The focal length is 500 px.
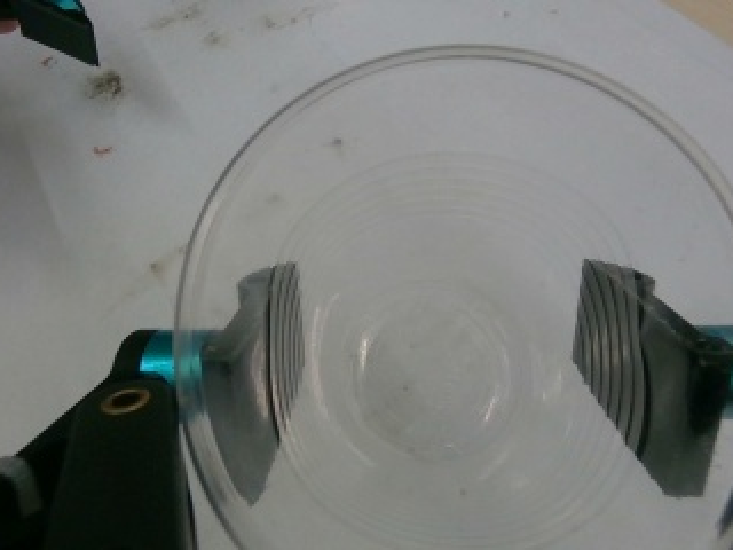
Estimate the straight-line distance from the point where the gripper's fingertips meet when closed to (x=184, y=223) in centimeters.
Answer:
19.1

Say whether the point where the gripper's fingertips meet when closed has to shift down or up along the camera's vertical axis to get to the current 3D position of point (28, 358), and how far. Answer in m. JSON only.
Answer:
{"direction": "down", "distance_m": 0.033}

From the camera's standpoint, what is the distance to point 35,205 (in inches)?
10.90

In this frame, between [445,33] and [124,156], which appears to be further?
[445,33]

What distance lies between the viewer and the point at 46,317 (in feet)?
0.806

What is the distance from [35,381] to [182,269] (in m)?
0.080

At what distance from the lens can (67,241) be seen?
265 millimetres

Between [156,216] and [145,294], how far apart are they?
46 mm

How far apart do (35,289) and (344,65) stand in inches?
8.45

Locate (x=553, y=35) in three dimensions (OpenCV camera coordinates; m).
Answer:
(0.122, -0.156, 0.317)

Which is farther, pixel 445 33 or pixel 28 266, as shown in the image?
pixel 445 33

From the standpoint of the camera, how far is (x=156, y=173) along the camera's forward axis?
0.282m

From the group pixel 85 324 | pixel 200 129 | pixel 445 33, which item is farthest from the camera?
pixel 445 33

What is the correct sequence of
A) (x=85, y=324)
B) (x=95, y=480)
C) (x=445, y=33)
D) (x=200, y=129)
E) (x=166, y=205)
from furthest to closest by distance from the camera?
(x=445, y=33)
(x=200, y=129)
(x=166, y=205)
(x=85, y=324)
(x=95, y=480)

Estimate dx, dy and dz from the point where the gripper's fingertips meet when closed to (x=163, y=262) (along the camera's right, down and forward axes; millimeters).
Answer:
(-115, -13, 143)

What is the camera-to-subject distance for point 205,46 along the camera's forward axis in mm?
329

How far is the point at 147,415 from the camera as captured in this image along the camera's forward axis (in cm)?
7.1

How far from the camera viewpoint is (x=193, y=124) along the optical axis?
29.7 cm

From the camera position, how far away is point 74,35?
0.258 m

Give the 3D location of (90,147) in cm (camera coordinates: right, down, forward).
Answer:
(-16.0, -7.4, 29.4)

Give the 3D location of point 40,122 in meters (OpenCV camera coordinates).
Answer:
(-0.196, -0.092, 0.305)

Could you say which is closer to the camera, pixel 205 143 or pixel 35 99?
pixel 205 143

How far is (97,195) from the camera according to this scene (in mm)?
278

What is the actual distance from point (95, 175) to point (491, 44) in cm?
25.2

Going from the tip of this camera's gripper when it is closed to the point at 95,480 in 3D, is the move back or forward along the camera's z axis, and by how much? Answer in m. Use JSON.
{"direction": "back", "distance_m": 0.062}

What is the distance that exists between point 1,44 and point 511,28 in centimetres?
34.2

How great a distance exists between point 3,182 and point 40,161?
0.022m
